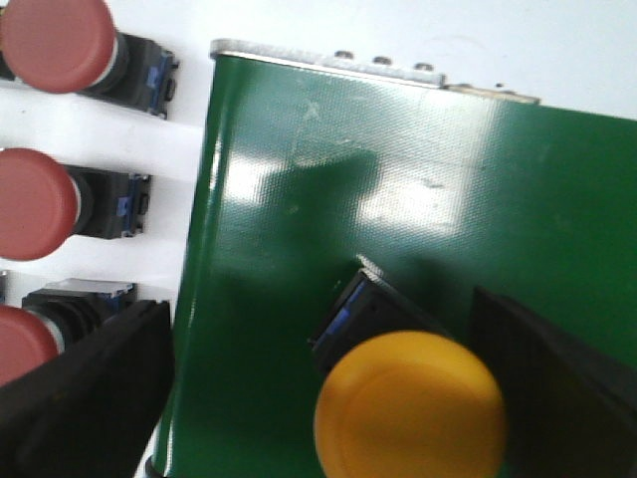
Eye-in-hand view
Looking through the camera, the surface at <294, 174> is about 168 mm away.
The surface at <71, 350> has a depth from the camera of 83 mm.
The surface at <131, 324> lies at roughly 94 mm from the camera.
The difference in camera distance, the surface at <272, 301> minus the surface at <334, 445>, is 80 mm.
Measured point to point, the surface at <544, 103> and the surface at <294, 174> are 139 mm apart.
The surface at <131, 324> lies at a distance from the surface at <71, 350> of about 13 mm.
In camera coordinates, the surface at <544, 103> has a depth of 234 mm.
